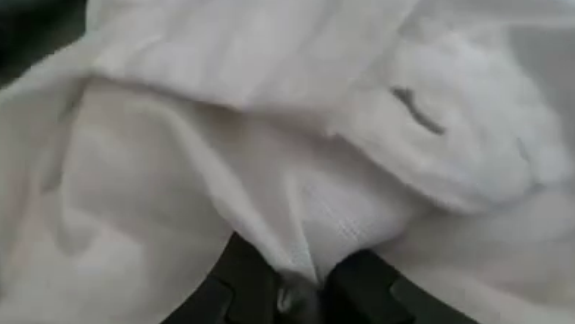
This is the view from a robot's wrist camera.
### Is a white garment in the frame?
Yes.

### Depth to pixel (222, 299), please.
Approx. 6.5 centimeters.

